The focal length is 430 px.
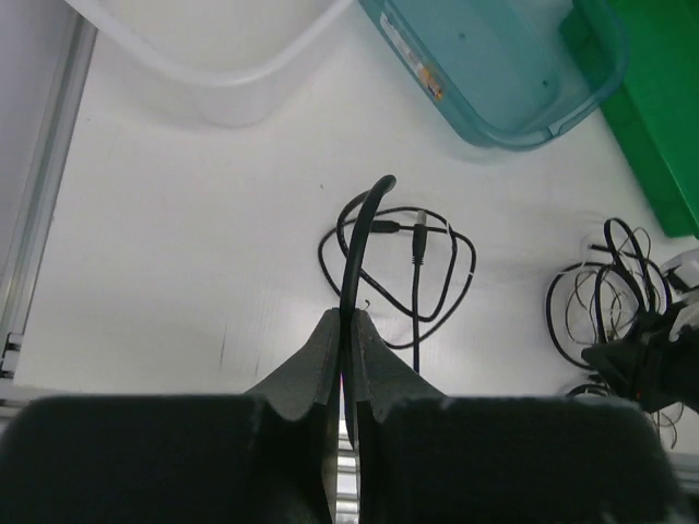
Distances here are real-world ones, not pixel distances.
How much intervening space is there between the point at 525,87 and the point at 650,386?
16.26 inches

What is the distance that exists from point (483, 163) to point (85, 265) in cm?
50.1

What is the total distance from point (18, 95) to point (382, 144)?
0.42 meters

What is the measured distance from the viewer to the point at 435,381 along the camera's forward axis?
0.51 m

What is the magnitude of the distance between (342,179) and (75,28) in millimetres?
384

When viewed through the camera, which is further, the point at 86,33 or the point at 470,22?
the point at 470,22

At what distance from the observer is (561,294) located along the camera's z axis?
1.800ft

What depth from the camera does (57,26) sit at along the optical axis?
52.9cm

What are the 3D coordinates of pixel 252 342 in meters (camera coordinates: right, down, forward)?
(-0.098, 0.082, 0.496)

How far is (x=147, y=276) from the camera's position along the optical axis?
0.49 m

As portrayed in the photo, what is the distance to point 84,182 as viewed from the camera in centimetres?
49.7

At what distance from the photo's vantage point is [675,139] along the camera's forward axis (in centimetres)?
60.9

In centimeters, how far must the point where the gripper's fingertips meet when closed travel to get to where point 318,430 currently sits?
8.9

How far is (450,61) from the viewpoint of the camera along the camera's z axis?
56.8 centimetres

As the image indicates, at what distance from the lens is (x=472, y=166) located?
55.8cm

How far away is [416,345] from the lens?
516 millimetres

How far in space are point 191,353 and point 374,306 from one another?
217 millimetres

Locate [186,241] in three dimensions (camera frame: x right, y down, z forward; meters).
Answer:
(-0.176, -0.034, 0.501)

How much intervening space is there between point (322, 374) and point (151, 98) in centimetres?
53.4

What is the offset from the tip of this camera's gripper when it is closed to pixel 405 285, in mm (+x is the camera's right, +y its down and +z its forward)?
(84, 0, 376)

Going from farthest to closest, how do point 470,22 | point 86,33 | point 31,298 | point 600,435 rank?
point 470,22, point 86,33, point 31,298, point 600,435

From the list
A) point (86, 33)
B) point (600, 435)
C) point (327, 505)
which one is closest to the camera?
point (600, 435)

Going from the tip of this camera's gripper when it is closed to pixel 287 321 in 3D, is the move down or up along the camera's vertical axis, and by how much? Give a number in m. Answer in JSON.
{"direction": "down", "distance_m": 0.042}

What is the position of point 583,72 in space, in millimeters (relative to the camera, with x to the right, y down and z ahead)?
(346, -278, 584)

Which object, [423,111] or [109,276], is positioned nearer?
[109,276]

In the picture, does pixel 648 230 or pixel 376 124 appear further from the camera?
pixel 648 230

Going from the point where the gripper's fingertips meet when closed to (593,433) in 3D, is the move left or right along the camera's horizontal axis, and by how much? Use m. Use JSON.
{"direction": "right", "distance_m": 0.021}
